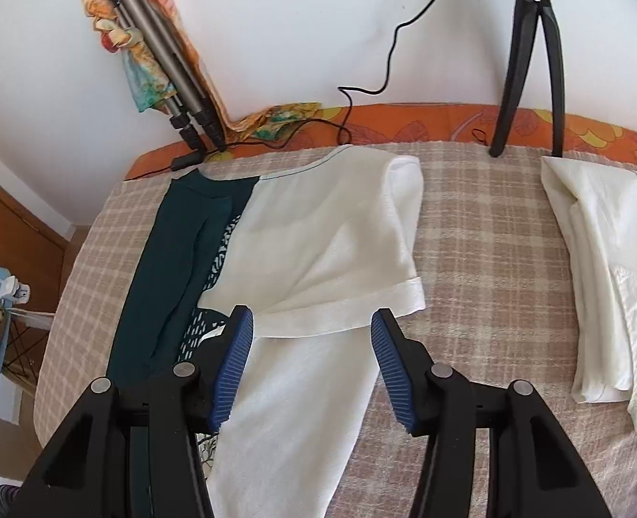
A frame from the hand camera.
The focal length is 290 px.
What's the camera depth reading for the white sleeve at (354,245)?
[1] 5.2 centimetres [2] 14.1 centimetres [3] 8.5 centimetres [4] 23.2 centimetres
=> 4
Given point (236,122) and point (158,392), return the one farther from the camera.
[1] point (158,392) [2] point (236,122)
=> 2
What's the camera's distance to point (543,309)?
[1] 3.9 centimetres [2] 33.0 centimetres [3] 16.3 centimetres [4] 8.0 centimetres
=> 3
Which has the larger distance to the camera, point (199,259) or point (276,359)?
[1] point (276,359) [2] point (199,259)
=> 2
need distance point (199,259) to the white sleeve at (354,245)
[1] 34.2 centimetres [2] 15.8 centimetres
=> 2
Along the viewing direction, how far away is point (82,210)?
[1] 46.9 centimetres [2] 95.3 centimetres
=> 2
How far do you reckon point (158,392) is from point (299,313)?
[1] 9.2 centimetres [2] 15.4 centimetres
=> 2
